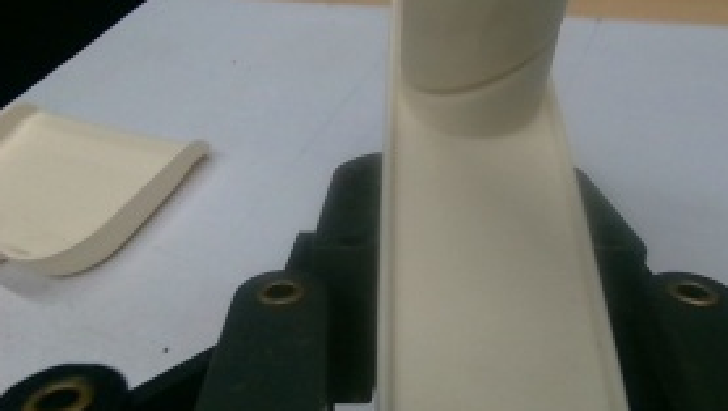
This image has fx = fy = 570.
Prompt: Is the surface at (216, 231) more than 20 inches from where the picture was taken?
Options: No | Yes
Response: No

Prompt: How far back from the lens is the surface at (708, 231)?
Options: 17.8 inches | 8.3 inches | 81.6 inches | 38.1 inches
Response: 8.3 inches

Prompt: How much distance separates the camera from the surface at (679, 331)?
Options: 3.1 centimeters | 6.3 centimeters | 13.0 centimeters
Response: 6.3 centimeters

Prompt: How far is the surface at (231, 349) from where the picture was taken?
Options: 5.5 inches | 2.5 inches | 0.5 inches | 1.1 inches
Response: 2.5 inches

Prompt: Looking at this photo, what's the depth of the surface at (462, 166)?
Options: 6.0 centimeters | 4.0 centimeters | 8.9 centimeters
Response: 8.9 centimeters

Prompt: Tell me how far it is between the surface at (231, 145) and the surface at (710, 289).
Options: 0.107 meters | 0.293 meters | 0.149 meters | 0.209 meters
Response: 0.293 meters

